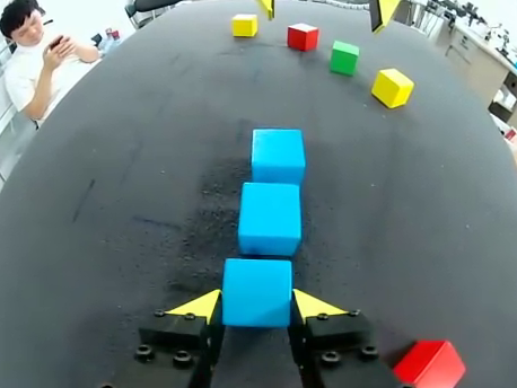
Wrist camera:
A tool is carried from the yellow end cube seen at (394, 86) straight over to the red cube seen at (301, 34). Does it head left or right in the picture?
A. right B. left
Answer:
B
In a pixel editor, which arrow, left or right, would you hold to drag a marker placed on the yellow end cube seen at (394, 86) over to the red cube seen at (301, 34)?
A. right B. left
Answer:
B
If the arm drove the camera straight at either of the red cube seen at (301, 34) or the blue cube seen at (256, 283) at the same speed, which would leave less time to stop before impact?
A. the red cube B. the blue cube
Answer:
B
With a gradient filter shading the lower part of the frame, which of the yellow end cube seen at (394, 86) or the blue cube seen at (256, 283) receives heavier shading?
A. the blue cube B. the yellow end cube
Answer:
A
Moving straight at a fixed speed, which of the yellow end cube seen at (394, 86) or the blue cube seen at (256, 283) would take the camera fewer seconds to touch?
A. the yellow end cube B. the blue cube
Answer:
B
